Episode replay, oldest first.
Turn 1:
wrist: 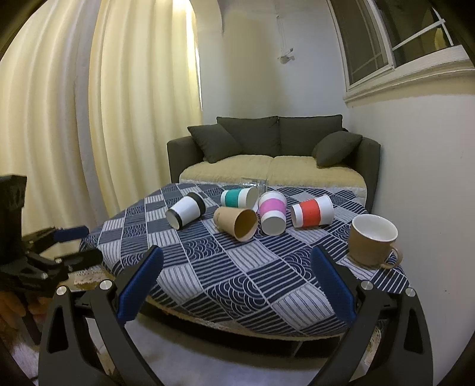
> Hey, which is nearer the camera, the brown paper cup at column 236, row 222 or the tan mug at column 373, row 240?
tan mug
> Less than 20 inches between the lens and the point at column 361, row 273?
Yep
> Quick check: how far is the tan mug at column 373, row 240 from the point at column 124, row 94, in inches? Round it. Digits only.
53
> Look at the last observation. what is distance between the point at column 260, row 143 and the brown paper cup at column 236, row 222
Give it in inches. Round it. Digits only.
46
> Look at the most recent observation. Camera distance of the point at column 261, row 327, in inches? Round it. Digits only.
10
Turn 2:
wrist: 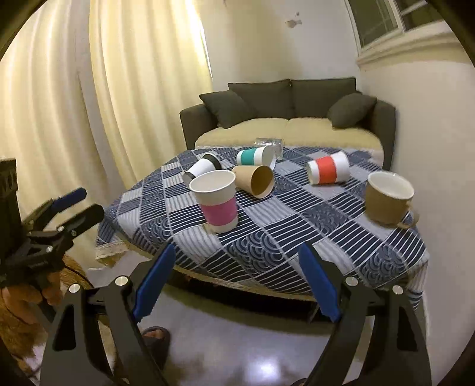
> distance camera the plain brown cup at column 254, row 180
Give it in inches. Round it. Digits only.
15
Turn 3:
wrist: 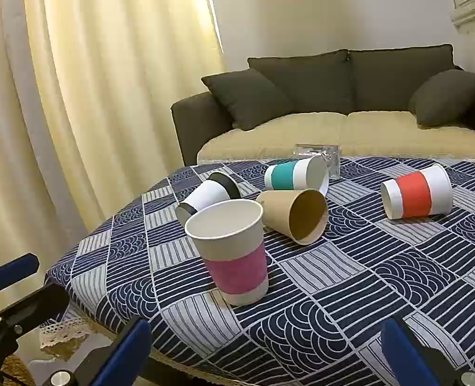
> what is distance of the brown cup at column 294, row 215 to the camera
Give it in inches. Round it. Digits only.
14
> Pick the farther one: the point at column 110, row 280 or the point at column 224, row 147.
point at column 224, row 147
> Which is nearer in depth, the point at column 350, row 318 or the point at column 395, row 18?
point at column 350, row 318
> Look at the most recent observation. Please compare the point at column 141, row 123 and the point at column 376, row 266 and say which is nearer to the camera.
point at column 376, row 266
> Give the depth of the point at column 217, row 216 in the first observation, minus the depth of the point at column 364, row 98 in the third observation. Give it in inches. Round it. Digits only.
-34
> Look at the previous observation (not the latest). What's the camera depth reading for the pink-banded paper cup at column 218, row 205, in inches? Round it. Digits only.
11
